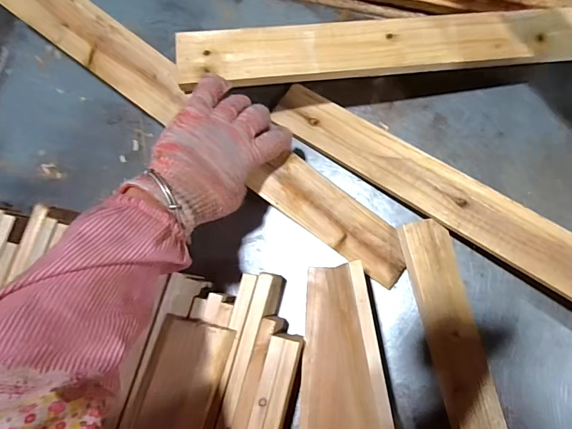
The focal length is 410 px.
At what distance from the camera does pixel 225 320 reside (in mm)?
427

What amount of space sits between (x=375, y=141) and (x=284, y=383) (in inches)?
10.92

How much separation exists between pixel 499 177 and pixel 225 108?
31.9 centimetres

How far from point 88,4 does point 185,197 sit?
0.24m

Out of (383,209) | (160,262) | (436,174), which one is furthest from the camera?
(383,209)

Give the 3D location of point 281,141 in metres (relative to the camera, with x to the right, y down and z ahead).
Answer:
(-0.001, -0.075, 0.421)

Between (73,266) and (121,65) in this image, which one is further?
(121,65)

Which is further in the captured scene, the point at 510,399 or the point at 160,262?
the point at 510,399

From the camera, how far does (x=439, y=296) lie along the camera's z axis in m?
0.41

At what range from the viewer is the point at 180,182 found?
38.2cm

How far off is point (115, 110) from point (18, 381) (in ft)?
1.28

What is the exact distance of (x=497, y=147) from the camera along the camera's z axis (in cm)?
46.0

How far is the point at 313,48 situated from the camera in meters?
0.43

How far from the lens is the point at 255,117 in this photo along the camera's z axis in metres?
0.41

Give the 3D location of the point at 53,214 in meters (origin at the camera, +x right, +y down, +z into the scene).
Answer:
(-0.247, 0.000, 0.487)

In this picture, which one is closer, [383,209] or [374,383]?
[374,383]

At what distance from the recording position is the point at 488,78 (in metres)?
0.47

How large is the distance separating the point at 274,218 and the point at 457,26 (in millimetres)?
301

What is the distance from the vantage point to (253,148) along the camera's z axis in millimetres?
407

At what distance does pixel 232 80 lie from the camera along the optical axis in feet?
1.40

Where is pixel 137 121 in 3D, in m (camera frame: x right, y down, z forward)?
(-0.182, -0.118, 0.550)

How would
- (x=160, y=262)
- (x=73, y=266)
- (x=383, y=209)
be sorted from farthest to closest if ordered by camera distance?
(x=383, y=209) > (x=160, y=262) > (x=73, y=266)

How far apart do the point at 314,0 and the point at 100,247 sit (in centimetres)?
42.7
